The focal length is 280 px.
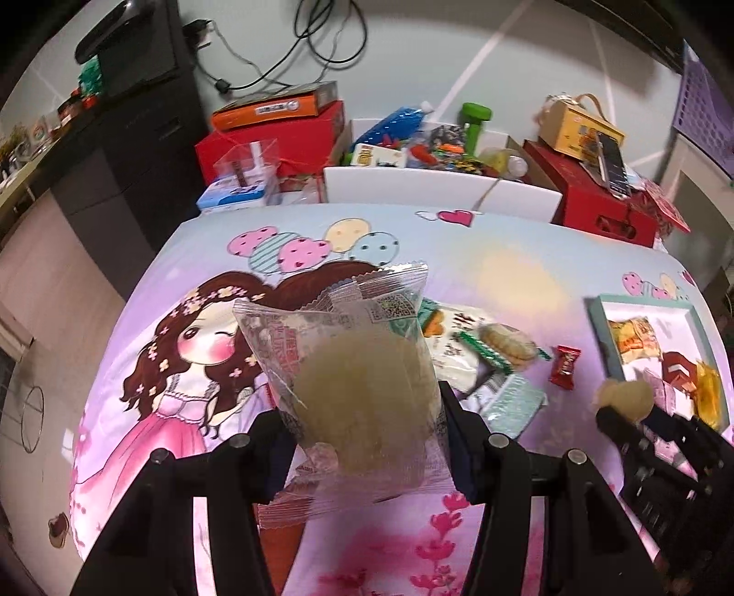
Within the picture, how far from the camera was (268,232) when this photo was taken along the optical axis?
0.356 meters

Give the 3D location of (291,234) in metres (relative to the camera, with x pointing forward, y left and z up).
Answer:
(0.352, 0.098, 0.107)

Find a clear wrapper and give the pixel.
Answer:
[363, 390]

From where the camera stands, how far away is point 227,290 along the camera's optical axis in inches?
11.50

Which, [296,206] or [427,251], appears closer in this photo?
[427,251]

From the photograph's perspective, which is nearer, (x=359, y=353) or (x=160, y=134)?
(x=359, y=353)

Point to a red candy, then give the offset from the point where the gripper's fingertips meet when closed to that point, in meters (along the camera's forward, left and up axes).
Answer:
(565, 367), offset (0.088, -0.193, -0.015)

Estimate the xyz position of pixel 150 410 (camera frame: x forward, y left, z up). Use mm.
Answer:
(211, 217, -96)

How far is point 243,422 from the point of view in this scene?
0.706ft

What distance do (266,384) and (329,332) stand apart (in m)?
0.168

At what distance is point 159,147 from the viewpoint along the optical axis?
14.77 inches

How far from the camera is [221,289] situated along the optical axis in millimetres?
293

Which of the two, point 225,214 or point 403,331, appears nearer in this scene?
point 403,331

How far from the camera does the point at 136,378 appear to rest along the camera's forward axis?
229 millimetres

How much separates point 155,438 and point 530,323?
39.7 centimetres

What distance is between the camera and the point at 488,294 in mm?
288

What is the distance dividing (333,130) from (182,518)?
57.6 centimetres

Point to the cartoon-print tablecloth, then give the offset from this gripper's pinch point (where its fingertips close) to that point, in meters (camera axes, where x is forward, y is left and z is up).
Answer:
(505, 257), offset (0.191, -0.178, 0.108)

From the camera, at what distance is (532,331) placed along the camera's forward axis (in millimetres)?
258

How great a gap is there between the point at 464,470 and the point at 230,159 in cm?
56.7
